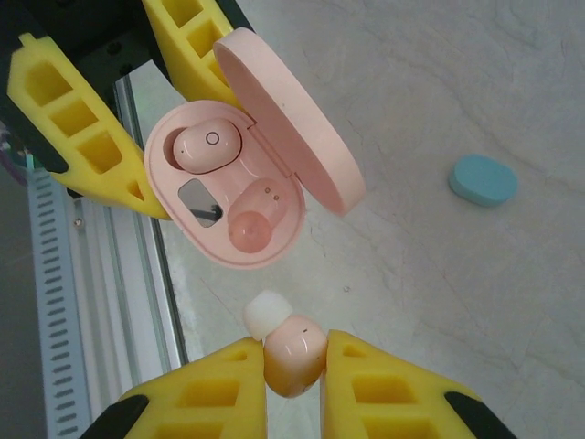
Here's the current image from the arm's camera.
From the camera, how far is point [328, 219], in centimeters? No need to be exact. 36 cm
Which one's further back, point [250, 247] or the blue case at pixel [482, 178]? the blue case at pixel [482, 178]
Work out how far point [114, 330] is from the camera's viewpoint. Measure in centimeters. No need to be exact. 34 cm
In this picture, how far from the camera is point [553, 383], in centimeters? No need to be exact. 31 cm
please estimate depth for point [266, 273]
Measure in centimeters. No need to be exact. 35 cm
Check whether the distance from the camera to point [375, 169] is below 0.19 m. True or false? false
